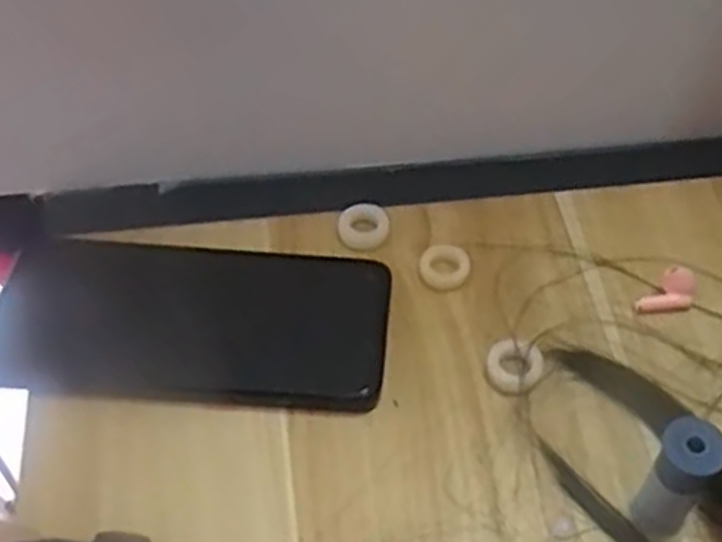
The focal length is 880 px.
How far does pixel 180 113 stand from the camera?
39.1 cm

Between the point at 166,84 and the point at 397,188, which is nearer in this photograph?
the point at 166,84

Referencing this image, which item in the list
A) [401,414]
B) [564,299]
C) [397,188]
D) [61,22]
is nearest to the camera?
[61,22]

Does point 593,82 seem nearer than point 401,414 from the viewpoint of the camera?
No

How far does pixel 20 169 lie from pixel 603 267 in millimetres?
267

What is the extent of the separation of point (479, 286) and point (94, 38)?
18.3 cm

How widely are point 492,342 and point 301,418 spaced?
86 millimetres

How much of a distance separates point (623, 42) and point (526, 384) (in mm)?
194

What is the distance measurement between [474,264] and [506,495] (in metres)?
0.113

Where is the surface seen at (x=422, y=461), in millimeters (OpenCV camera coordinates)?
(25, 75, 340)

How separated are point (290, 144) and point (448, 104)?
0.265 ft

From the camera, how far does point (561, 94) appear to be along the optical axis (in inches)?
17.89

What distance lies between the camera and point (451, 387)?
0.361 meters

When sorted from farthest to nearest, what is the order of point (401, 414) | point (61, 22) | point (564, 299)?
point (564, 299) → point (401, 414) → point (61, 22)

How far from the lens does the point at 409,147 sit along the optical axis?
463 mm

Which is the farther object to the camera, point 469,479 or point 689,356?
point 689,356

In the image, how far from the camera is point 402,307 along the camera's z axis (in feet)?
1.260

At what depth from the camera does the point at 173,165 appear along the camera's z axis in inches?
16.97

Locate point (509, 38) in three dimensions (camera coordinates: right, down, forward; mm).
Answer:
(71, -109, 419)

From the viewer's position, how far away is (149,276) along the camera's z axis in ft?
1.300

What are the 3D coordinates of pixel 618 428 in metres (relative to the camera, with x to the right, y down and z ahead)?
(0.104, 0.064, 0.345)

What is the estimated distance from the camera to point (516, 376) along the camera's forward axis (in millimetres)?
358

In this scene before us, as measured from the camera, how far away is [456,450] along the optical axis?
343 mm
